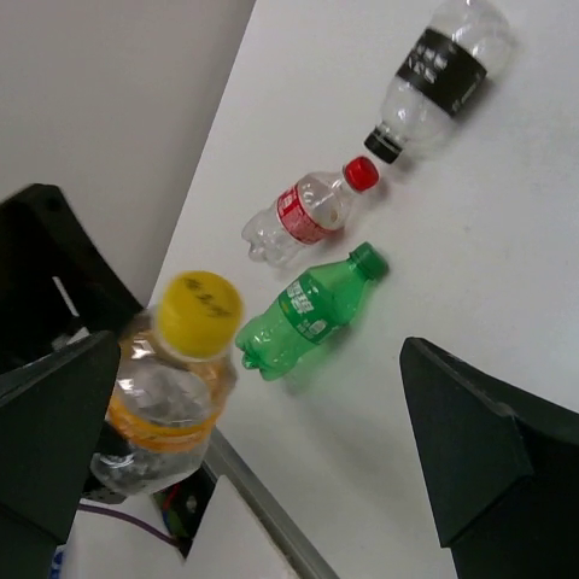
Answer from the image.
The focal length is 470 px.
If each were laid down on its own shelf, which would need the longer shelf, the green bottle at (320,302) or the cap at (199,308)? The green bottle.
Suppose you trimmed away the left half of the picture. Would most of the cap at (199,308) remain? No.
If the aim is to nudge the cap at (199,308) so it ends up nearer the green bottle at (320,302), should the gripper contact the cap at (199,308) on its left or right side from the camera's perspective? Left.
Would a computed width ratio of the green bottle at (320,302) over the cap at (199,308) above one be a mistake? No.
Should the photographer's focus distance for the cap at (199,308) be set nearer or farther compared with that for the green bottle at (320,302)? Nearer.
